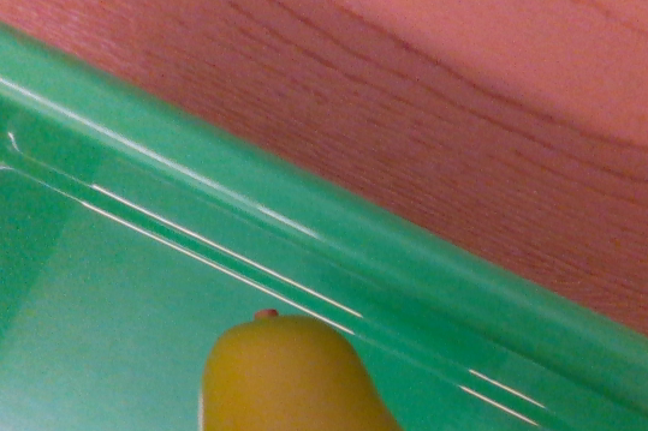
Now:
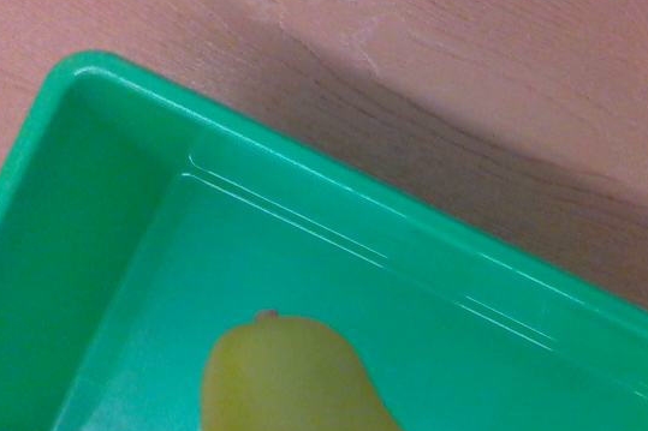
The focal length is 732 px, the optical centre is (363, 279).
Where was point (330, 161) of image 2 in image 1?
[191, 129]
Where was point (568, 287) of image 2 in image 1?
out of view
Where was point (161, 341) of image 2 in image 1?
out of view
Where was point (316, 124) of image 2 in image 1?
[232, 78]
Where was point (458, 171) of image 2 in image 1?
[480, 160]
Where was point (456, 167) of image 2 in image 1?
[476, 154]
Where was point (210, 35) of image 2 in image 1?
out of view
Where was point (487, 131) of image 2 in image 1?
[531, 90]
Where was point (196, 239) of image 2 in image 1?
[22, 279]
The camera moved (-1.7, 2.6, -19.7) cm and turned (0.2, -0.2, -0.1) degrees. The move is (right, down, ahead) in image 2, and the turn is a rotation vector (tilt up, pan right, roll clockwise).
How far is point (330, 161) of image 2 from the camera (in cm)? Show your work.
Match in image 1: (191, 129)
Lens distortion: small
Without the rotation = (191, 129) rotated by (-0.2, 0.2, 0.1) degrees = (194, 131)
Parallax in x = 194 − 330 = -136 px
Pixels from centre = 194 − 363 = -169 px
Depth = (focal length × move right − pixels from centre × move ahead) / parallax = (732 × (-1.7) − (-169) × (-19.7)) / (-136) = (-1244.4 − 3329.3) / (-136) = -4573.7 / (-136) = 33.6 cm
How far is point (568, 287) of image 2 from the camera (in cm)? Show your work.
Match in image 1: out of view, so can't triangulate
Depth by eye ≈ 33.2 cm
